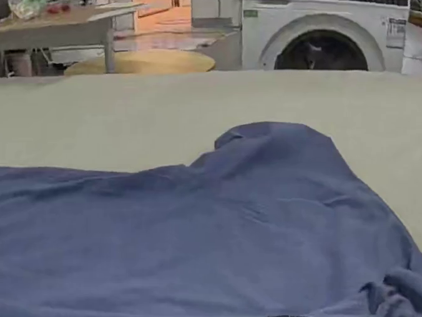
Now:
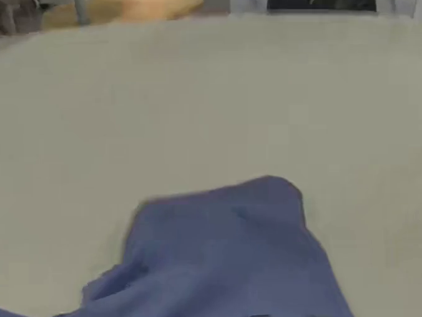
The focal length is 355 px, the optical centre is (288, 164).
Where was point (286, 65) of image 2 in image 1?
[298, 100]
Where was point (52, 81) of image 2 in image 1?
[104, 104]
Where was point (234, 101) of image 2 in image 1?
[260, 119]
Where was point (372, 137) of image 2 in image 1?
[366, 139]
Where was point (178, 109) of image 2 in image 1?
[218, 122]
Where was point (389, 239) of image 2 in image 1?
[381, 189]
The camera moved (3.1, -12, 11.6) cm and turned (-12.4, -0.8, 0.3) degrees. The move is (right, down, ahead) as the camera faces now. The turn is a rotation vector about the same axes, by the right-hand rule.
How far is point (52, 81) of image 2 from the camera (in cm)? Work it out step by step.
Same point in image 1: (104, 104)
Lens distortion: too large to triangulate
Depth ≈ 50.6 cm
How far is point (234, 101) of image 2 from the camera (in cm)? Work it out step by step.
Same point in image 1: (260, 119)
Lens distortion: small
With the camera's turn undone = (260, 119) rotated by (12.4, 0.8, -0.3) degrees = (263, 38)
Shift in y = 38 - 101 = -63 px
Pixels from centre = 38 - 164 = -126 px
Depth = (focal length × move down - pixels from centre × move ahead) / shift = (355 × (-12) - (-126) × 11.6) / (-63) = (-4260 - (-1461.6)) / (-63) = -2798.4 / (-63) = 44.4 cm
